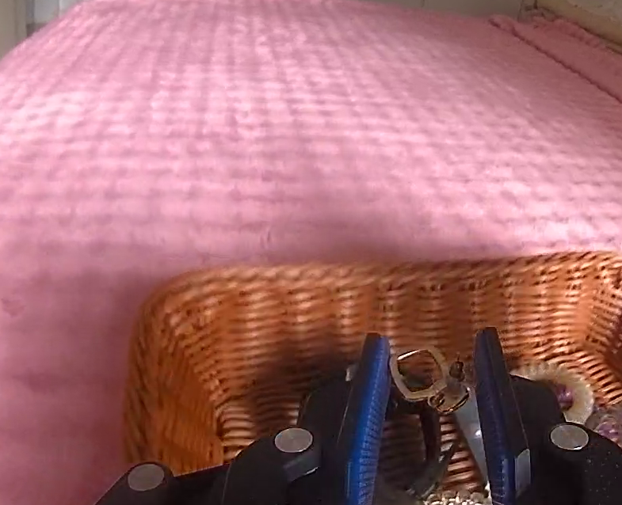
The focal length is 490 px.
* **depth to the brown wicker basket @ x=246, y=337 (centimeters):** 23.8
* **camera depth of the pink bedspread @ x=276, y=146 (centimeters):** 45.3
* **measured depth of the spot at x=109, y=74 (centimeters):** 58.3
* **the spot at x=129, y=105 camera distance (centimeters):** 50.4
* **the spot at x=425, y=12 z distance from camera (centimeters):** 114.5
